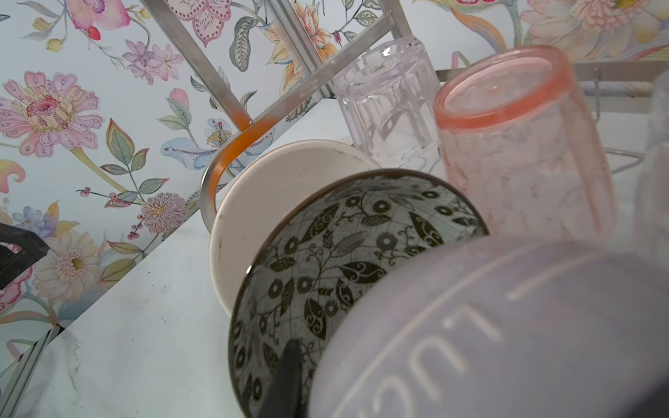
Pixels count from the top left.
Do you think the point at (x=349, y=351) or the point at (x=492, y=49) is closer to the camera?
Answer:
point at (x=349, y=351)
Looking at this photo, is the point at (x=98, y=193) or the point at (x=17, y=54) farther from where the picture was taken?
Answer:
point at (x=98, y=193)
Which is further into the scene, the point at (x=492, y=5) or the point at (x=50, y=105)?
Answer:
point at (x=50, y=105)
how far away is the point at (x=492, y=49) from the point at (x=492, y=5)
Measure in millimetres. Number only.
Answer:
48
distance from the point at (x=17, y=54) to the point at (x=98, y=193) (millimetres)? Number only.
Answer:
250
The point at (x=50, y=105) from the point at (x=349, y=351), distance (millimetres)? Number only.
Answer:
708
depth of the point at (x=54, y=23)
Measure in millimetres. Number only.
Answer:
487
